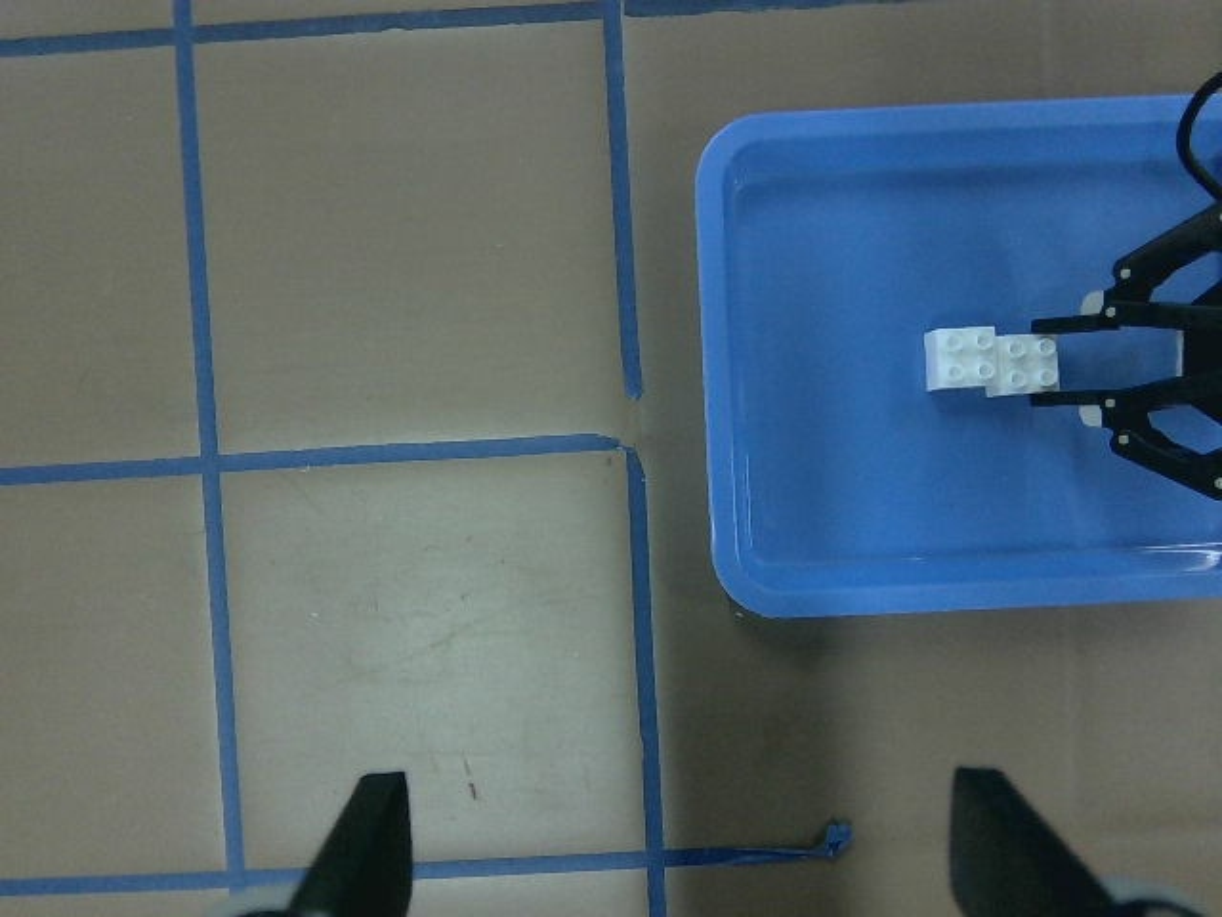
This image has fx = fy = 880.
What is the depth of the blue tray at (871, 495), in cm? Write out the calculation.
Physical size ≈ 26.3 cm
Opposite edges: (948, 108), (970, 606)
Apparent size = √((970 − 948)² + (606 − 108)²) = 498 px
Distance = focal length × physical size ÷ apparent size = 880 × 26.3 ÷ 498 = 46.5 cm
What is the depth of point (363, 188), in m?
0.502
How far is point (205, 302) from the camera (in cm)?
50.5
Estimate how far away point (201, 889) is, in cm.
51.3
